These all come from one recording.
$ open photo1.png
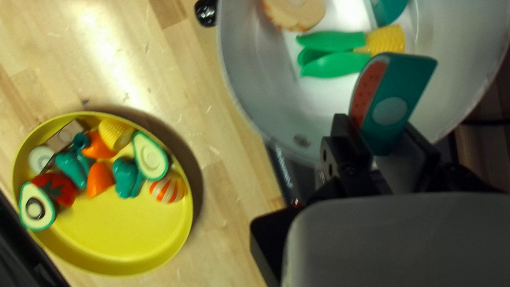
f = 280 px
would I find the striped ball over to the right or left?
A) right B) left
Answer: B
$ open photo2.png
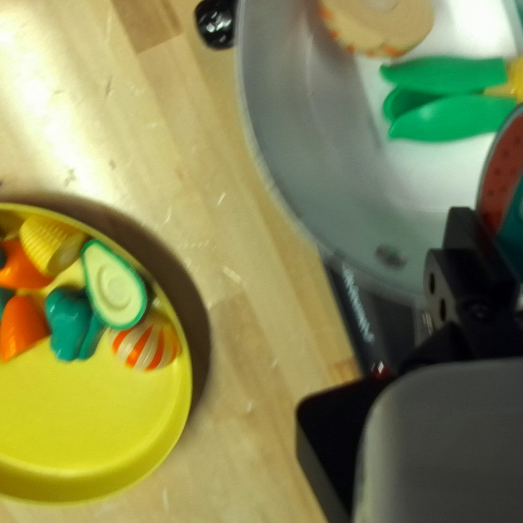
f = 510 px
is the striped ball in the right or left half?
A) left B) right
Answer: A
